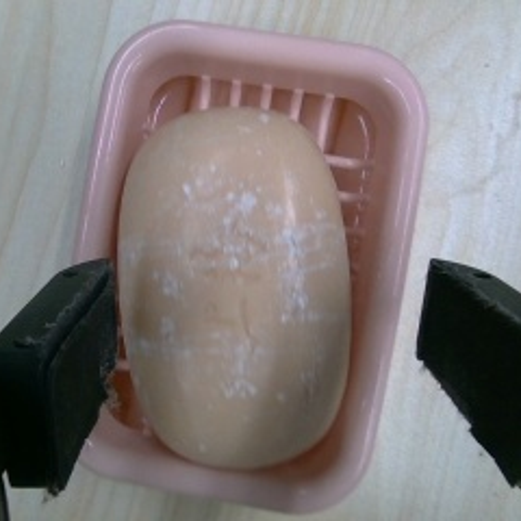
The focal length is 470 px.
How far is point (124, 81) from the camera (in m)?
0.124
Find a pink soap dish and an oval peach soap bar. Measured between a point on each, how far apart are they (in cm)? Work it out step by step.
Pink soap dish: pixel (192, 66), depth ≈ 12.8 cm
Oval peach soap bar: pixel (233, 268), depth ≈ 10.8 cm
Difference across the image ≈ 5.6 cm
Depth difference = 12.8 - 10.8 = 2.0 cm
Distance = √(difference across the image² + depth difference²) = √(5.6² + 2.0²) = 5.9 cm
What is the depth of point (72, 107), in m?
0.154
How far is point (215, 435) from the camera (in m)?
0.113
